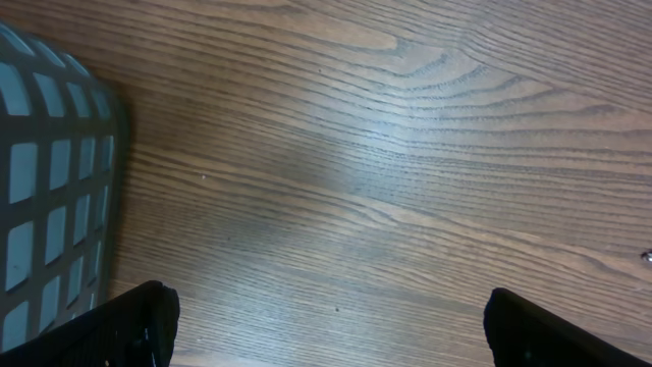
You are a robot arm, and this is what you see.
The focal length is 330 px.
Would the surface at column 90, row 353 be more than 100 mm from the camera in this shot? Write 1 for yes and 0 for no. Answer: 0
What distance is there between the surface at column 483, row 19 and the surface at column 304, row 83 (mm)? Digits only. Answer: 142
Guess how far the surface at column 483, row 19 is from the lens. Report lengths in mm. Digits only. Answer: 245
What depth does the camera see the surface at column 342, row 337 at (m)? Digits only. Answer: 0.286
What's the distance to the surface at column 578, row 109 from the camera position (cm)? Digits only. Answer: 26.3
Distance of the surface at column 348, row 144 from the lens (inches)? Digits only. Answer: 10.0
